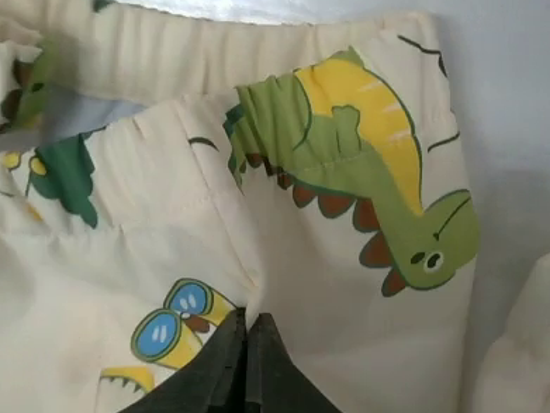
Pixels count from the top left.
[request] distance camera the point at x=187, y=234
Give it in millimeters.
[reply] 146 mm.
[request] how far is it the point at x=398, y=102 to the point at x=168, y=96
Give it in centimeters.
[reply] 6.4 cm.
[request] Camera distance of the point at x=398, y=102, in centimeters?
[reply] 14.2 cm.
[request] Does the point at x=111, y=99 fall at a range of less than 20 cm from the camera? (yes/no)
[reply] Yes.
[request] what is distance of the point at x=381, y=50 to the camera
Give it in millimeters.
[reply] 142 mm.
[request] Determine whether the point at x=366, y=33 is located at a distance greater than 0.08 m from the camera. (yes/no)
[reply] Yes.
